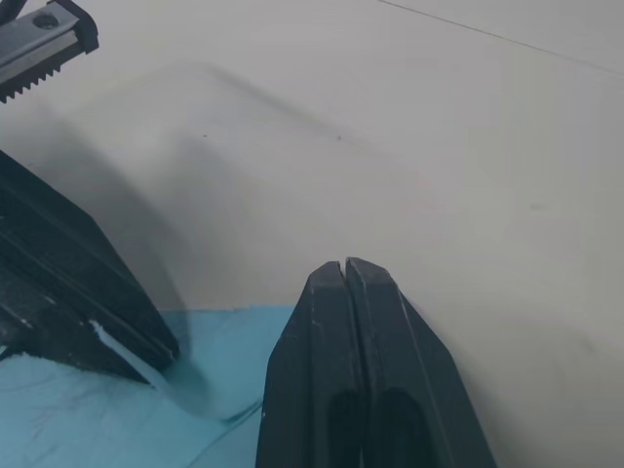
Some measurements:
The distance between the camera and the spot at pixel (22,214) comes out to 8 centimetres.
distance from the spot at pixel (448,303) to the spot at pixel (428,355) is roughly 4 centimetres
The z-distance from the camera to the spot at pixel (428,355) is 6 centimetres.
